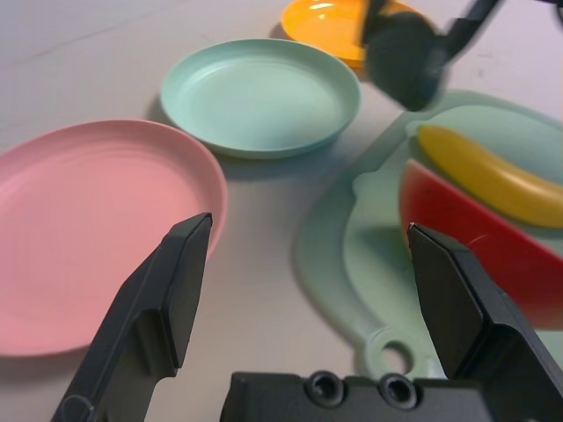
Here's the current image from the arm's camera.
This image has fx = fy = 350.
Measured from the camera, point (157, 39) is 44 cm away.
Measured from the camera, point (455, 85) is 38 cm away.
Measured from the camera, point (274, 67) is 38 cm away.
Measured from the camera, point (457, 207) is 19 cm away.
